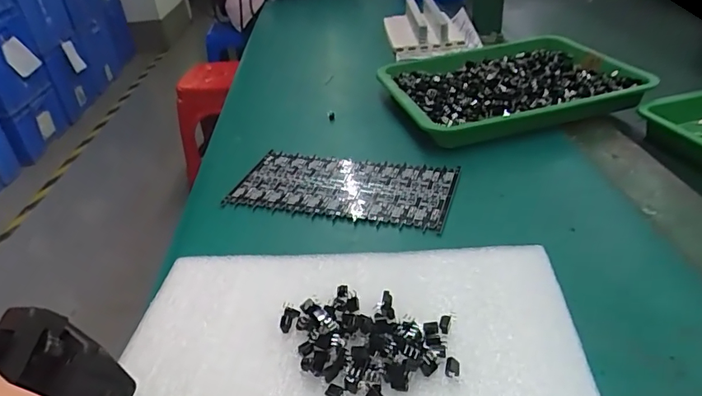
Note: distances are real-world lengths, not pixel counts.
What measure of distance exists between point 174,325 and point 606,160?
321 mm

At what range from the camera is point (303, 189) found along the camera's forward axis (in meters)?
0.36

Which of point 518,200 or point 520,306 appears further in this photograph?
point 518,200

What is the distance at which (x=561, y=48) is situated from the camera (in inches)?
20.67

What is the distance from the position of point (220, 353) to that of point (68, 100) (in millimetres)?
2679

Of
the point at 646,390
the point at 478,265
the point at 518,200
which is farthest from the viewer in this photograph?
the point at 518,200

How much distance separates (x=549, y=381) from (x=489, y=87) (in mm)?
310

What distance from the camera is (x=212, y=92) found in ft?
5.04

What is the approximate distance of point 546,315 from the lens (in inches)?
9.05

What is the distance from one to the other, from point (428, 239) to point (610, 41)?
0.88 m

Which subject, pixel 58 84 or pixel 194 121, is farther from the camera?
pixel 58 84

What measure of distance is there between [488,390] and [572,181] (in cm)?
19.4

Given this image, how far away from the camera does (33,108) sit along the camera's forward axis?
2.19 metres

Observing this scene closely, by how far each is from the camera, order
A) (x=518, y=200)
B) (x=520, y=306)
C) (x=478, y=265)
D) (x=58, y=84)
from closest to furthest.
(x=520, y=306), (x=478, y=265), (x=518, y=200), (x=58, y=84)

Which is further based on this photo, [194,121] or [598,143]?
[194,121]

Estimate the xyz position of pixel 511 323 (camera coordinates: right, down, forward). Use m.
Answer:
(0.076, 0.060, 0.228)

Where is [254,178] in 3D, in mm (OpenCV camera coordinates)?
(-77, -15, 383)

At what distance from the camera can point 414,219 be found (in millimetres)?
320

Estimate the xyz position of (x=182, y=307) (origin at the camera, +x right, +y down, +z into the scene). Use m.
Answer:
(-0.091, 0.059, 0.261)

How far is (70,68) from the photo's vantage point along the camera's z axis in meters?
2.49

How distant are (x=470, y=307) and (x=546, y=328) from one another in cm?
3.6

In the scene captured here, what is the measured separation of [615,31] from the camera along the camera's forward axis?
0.94 m

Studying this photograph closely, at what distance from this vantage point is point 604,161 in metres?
0.36
